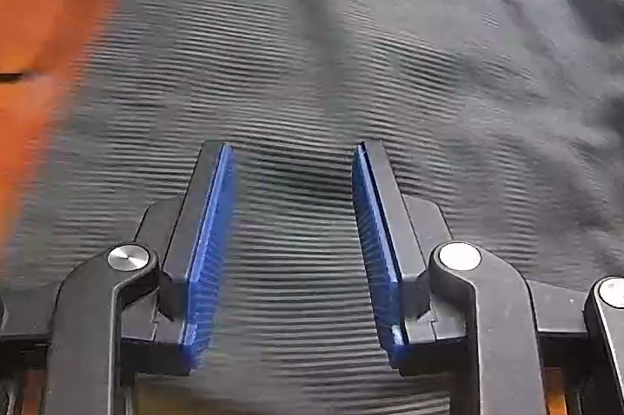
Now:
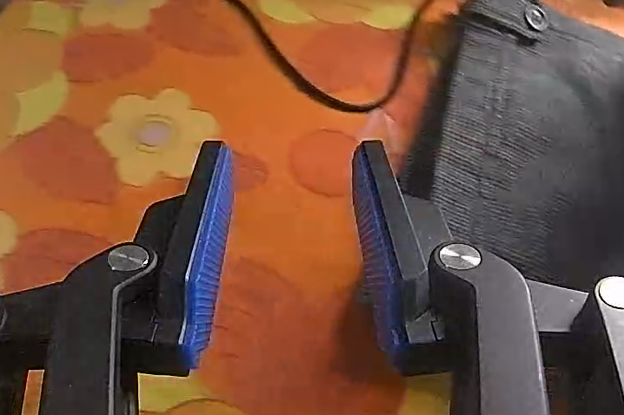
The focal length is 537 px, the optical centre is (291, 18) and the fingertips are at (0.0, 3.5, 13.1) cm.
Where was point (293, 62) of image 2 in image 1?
out of view
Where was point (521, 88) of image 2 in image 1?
[209, 5]
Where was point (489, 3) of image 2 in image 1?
out of view
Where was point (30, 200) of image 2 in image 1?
out of view
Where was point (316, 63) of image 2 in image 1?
out of view
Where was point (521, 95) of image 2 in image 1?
[208, 14]
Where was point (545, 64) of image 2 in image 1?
out of view
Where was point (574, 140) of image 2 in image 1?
[284, 56]
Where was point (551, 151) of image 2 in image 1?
[247, 78]
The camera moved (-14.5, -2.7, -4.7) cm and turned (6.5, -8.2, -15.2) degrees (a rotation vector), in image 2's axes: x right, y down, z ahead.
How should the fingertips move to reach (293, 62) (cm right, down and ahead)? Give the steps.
Match in image 1: out of view, so can't triangulate
Estimated depth ≈ 32.8 cm
Right of the camera = (x − centre x) × depth / focal length = (293 − 291) × 32.8 / 537 = 0.1 cm
Down from the camera = (y − centre y) × depth / focal length = (62 − 18) × 32.8 / 537 = 2.7 cm
From the fingertips = (right, down, depth) − fingertips = (0.1, 2.7, 32.8) − (0.0, 3.5, 13.1) = (0.1, -0.8, 19.7) cm
Between the fingers? no
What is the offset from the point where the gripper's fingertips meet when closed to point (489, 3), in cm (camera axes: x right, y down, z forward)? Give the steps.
Match in image 1: out of view, so can't triangulate
Estimated depth ≈ 33.1 cm
Right of the camera ≈ 12.8 cm
Down from the camera ≈ -1.0 cm
From the fingertips = (right, down, depth) − fingertips = (12.8, -1.0, 33.1) − (0.0, 3.5, 13.1) = (12.8, -4.5, 20.0) cm
Between the fingers? no
